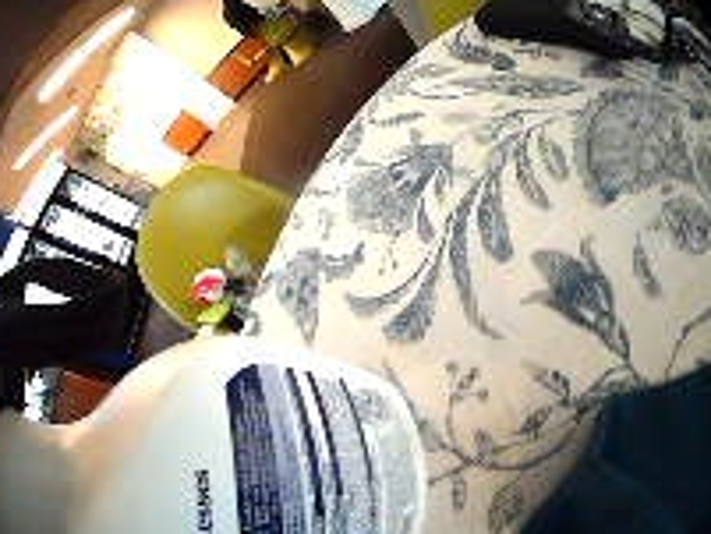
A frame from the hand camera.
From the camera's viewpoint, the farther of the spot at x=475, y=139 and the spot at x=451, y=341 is the spot at x=475, y=139.
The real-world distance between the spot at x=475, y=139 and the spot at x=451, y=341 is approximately 11 centimetres.
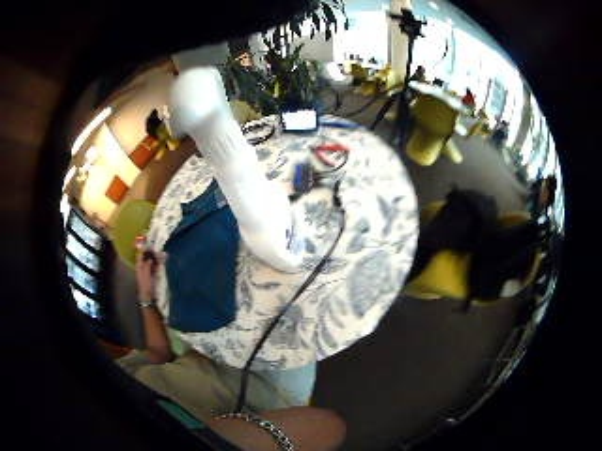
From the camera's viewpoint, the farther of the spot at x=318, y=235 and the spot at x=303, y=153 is the spot at x=303, y=153.
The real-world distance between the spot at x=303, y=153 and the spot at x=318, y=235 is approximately 27 centimetres.
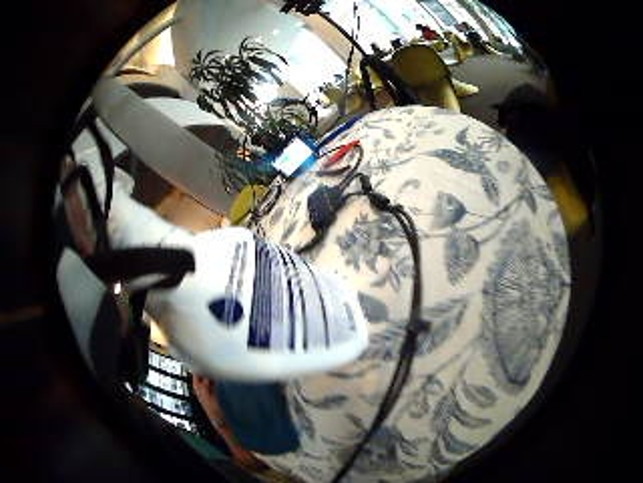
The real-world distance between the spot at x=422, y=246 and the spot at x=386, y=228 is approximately 4 centimetres.
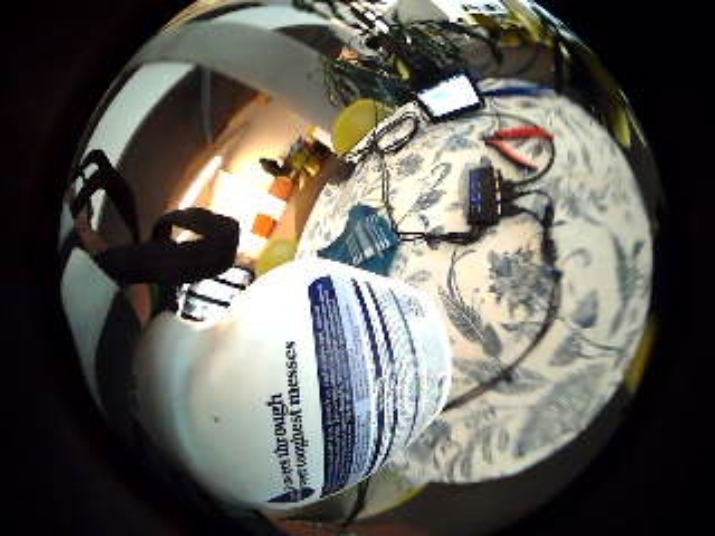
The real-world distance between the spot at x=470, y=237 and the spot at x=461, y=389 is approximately 18 centimetres.
